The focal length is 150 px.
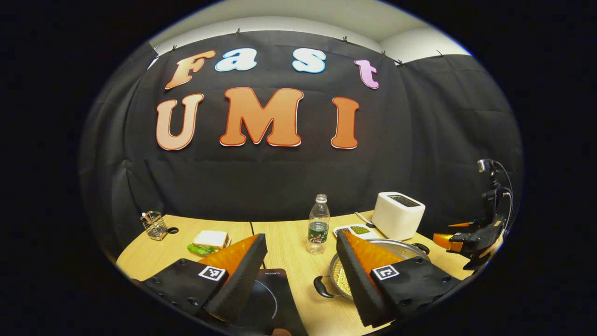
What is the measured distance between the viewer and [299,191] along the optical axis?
73.2 cm

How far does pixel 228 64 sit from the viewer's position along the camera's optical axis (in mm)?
486

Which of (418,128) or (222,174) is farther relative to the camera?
(418,128)

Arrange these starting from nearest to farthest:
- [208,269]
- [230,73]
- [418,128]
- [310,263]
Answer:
[208,269] < [310,263] < [230,73] < [418,128]

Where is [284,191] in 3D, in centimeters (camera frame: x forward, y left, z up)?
(71.6, 6.6, -12.5)

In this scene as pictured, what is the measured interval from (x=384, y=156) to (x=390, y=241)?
0.620 metres

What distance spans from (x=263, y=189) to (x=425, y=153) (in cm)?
102.9

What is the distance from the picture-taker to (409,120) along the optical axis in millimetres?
784

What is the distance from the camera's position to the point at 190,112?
0.503 m

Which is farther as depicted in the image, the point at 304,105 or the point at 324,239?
the point at 304,105

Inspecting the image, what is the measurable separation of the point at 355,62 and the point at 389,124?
49.6 centimetres

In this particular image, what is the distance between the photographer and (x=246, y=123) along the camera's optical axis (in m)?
0.597

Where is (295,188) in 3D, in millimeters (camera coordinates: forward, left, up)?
(725, 12, -108)

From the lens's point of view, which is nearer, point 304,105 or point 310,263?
point 310,263

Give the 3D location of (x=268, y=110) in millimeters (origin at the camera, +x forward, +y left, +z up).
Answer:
(609, 131, 296)

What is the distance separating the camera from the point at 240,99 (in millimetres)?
554

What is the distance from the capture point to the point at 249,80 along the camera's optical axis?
0.542 m

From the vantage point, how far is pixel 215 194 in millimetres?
634

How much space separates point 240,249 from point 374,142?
0.860m

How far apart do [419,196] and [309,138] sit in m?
0.813

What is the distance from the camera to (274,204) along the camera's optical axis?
71.8cm

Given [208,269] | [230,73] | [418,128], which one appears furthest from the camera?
[418,128]

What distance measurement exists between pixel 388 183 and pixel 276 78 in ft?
3.050
